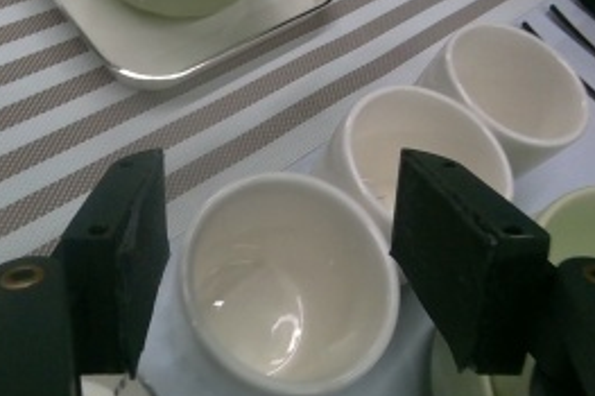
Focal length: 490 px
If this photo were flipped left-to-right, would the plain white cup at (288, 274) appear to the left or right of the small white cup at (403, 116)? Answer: right
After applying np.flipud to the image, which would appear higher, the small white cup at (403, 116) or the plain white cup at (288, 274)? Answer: the plain white cup
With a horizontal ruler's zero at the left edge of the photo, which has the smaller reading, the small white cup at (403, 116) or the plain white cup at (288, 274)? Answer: the plain white cup
